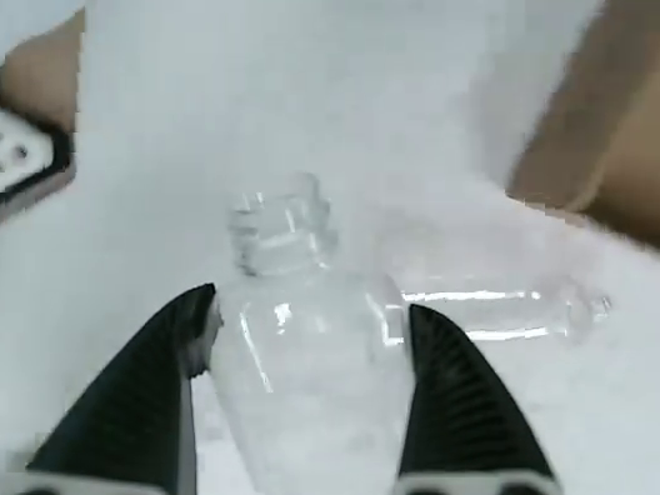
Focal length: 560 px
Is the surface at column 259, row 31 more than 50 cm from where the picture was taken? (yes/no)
no
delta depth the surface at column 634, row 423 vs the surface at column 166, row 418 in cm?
19.1 cm
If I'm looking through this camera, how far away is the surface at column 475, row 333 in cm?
26.4 cm
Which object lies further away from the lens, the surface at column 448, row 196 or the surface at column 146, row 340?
the surface at column 448, row 196
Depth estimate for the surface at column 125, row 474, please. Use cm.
8.2 cm
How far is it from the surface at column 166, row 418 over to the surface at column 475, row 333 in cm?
19.4 cm
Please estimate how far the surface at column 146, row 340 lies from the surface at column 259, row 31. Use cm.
15.0 cm
